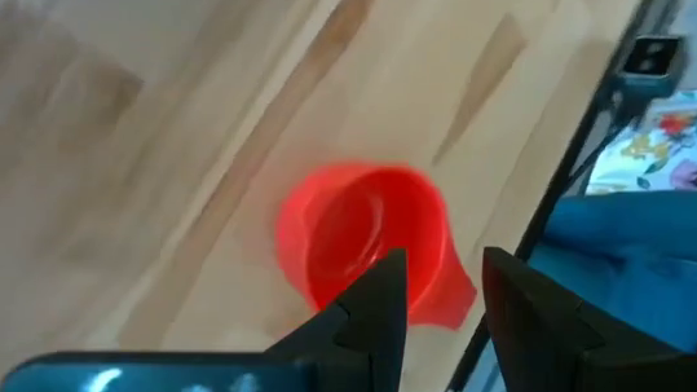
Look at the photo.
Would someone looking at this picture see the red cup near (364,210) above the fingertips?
Yes.
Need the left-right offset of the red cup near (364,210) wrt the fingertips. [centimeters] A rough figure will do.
4 centimeters to the left or so.
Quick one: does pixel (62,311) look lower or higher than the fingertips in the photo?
In the photo, pixel (62,311) appears lower than the fingertips.
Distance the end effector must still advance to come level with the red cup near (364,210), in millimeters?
Looks like 104 millimeters.
